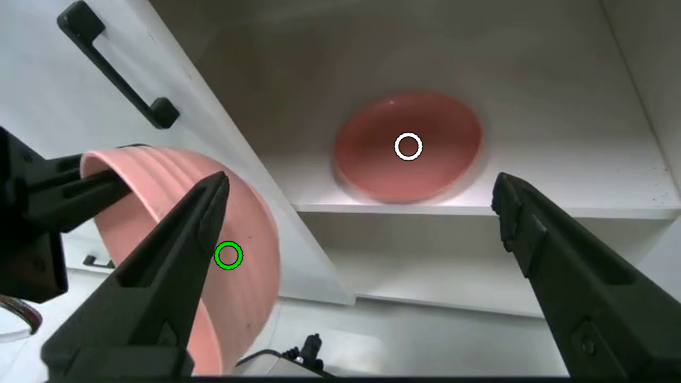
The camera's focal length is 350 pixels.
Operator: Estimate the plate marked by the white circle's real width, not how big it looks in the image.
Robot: 170 millimeters
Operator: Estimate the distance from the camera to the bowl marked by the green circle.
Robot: 159 millimeters
